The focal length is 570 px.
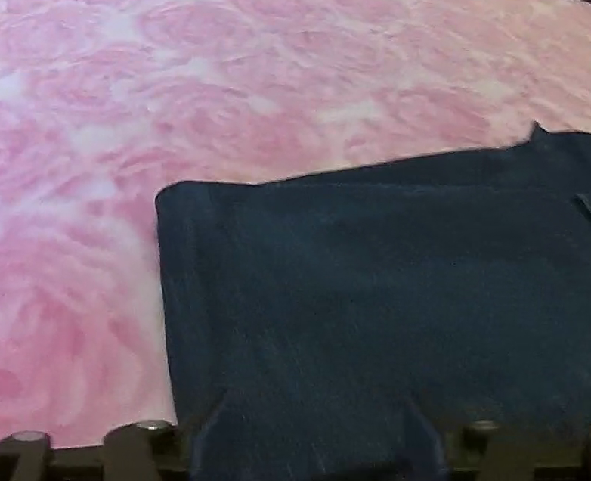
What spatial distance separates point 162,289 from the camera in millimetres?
243

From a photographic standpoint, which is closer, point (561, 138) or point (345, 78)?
point (561, 138)

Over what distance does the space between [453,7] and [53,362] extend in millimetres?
645

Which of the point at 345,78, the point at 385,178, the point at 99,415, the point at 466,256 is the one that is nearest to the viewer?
the point at 99,415

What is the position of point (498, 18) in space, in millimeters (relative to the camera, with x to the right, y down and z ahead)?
(265, -296, 672)

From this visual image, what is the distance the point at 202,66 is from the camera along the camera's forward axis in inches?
17.20

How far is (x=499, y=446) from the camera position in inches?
3.47

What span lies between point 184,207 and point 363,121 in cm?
18.4

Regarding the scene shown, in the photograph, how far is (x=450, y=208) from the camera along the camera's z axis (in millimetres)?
308

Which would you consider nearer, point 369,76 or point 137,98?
point 137,98

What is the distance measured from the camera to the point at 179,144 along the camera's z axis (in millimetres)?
348

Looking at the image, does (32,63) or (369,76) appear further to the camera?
(369,76)

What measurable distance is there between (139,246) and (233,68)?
22.2 centimetres

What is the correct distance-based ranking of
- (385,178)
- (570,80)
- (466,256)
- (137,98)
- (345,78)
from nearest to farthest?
(466,256) → (385,178) → (137,98) → (345,78) → (570,80)

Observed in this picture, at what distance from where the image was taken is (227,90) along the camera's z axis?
414mm

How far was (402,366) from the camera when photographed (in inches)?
8.85

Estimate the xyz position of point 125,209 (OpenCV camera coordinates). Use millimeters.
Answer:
(-92, -17, 294)

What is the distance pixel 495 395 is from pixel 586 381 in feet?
0.169

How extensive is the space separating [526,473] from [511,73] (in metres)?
0.549

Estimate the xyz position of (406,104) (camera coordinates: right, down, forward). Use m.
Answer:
(0.089, -0.111, 0.444)

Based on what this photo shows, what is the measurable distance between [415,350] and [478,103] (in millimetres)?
314

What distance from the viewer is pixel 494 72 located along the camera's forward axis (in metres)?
0.540

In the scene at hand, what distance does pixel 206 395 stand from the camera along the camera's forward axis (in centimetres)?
20.5
